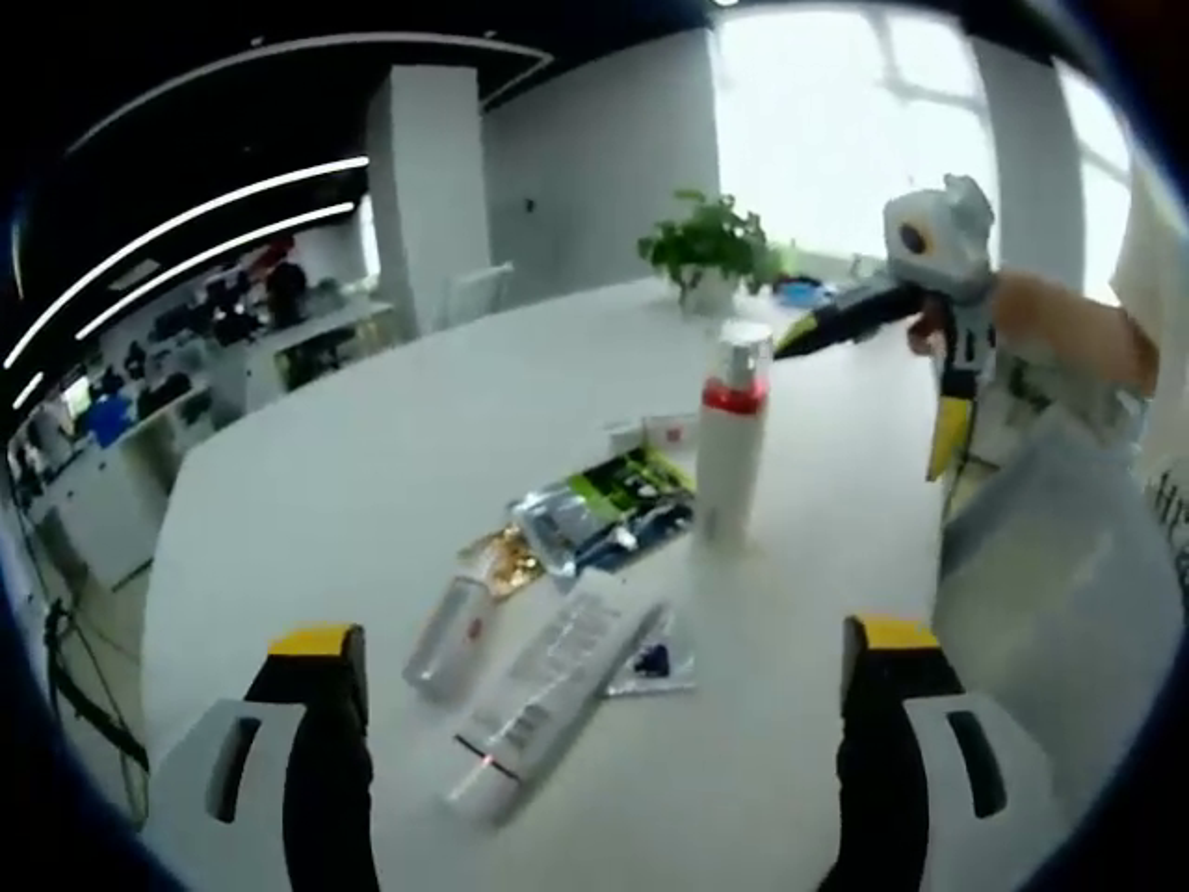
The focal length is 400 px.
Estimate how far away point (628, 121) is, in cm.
215.3
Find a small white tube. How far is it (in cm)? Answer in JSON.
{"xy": [517, 725], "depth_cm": 15.8}
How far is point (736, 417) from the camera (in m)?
0.230
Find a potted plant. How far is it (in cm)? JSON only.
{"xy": [712, 251], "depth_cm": 87.7}
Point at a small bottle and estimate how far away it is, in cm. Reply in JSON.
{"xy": [732, 394], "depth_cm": 23.1}
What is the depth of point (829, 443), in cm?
40.9
